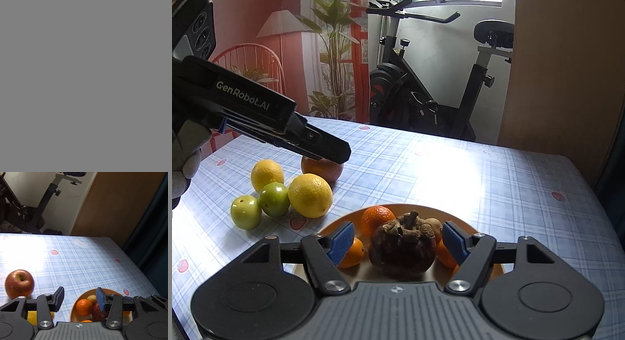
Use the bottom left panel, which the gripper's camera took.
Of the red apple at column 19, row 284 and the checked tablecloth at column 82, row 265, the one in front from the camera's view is the red apple.
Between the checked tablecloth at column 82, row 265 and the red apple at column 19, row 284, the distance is 217 millimetres.
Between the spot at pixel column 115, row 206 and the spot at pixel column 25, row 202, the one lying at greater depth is the spot at pixel column 25, row 202.
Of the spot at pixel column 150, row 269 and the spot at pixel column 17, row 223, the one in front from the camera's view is the spot at pixel column 150, row 269.
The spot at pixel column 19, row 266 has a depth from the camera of 264 millimetres.
